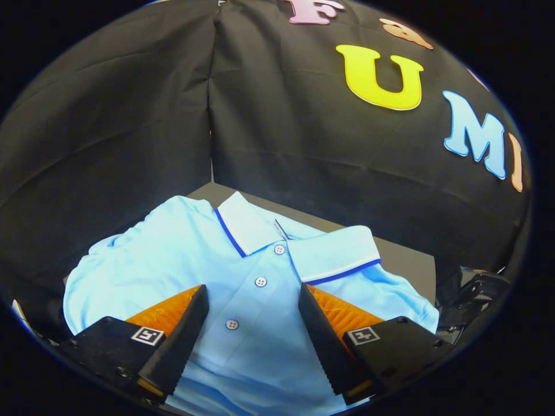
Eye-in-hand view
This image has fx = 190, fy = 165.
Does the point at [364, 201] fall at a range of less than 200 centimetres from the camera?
yes
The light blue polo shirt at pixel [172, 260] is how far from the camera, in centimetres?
Approximately 16.0 centimetres.
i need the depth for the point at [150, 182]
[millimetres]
It's roughly 538 millimetres from the lens.
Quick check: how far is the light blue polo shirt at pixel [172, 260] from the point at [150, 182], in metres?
Somewhere around 0.527 metres.
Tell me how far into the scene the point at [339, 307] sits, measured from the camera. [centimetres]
10.3 centimetres, roughly.
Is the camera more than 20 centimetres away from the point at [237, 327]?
no
